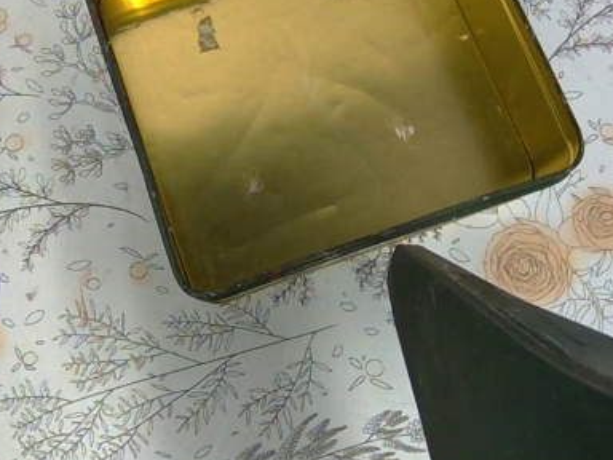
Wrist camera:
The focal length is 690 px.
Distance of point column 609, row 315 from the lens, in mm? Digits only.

335

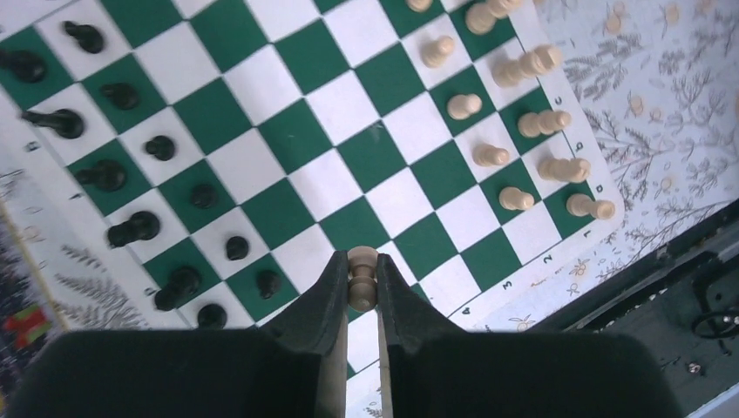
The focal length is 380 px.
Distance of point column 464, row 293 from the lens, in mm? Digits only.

277

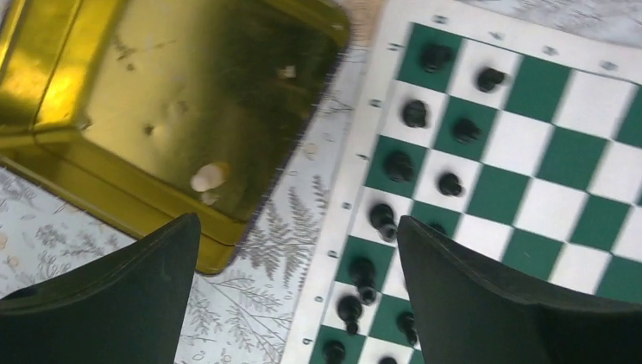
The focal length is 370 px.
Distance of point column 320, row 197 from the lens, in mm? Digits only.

262

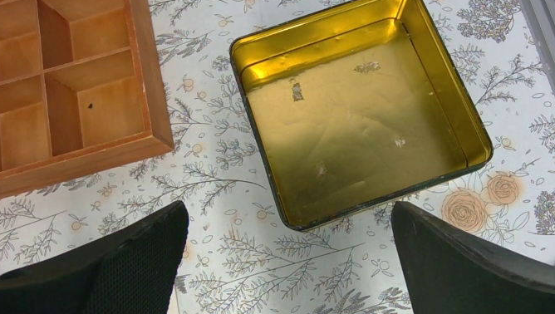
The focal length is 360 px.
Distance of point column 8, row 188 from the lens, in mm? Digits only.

336

